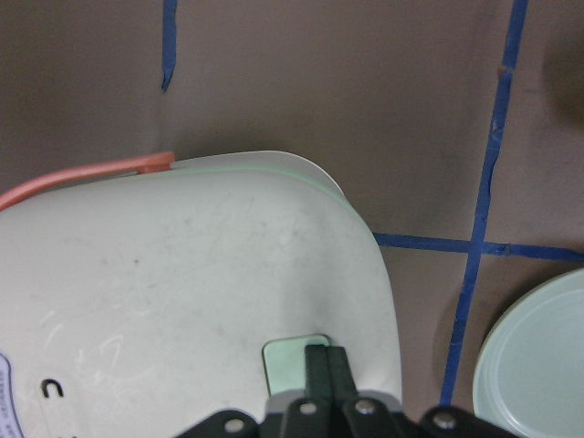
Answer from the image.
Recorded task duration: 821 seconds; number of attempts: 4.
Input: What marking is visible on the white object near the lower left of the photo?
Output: A small black curved mark
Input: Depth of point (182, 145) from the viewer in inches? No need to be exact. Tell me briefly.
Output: The scene depth at point (182, 145) is 13 inches.
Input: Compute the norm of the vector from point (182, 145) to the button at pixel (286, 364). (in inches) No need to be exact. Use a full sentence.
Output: The vector from point (182, 145) to the button at pixel (286, 364) has a length of 8 inches.
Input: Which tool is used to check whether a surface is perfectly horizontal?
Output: A spirit level
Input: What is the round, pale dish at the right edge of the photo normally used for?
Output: It is normally used for holding or serving food.
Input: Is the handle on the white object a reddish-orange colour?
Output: Yes, it is.
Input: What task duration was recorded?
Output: The recorded task duration was 821 seconds.
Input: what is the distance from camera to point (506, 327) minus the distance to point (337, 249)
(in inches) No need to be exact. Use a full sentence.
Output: The distance from the camera to point (506, 327) exceeds that to point (337, 249) by 7 inches.
